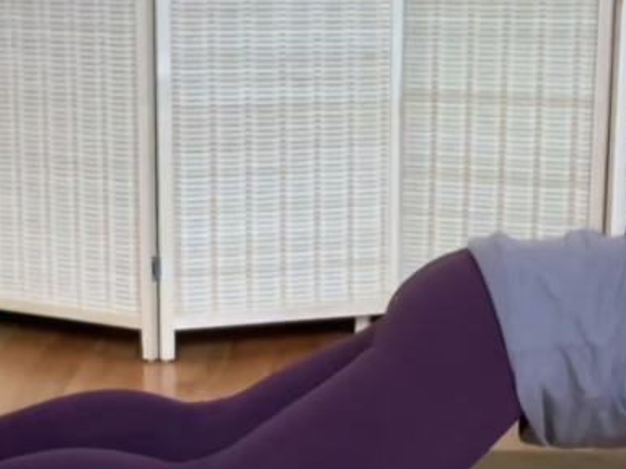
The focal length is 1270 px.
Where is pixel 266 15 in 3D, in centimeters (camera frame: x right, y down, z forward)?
(-10, -48, 277)

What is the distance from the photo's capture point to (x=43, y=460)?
1.61 m

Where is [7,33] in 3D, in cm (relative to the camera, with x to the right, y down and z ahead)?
(-69, -45, 284)

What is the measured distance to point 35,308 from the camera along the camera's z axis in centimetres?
296

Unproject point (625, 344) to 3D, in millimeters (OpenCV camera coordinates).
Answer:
(382, 134, 1553)

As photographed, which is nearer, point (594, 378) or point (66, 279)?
point (594, 378)

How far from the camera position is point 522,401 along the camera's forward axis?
1.57 metres

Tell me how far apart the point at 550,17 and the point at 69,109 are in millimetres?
1093

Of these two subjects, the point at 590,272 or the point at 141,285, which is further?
the point at 141,285

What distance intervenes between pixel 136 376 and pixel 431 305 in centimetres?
128

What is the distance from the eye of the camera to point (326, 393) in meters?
1.59

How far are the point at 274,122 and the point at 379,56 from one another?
282 mm

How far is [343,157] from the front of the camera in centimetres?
289

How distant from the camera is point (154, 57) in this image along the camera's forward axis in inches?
108

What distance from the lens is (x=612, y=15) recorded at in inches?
108

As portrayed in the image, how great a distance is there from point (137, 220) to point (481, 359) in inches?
55.2

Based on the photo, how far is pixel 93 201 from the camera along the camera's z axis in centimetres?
285

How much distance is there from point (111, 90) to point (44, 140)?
21 centimetres

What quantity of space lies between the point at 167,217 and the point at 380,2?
68 cm

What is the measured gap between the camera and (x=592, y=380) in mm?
1561

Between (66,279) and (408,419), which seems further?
(66,279)
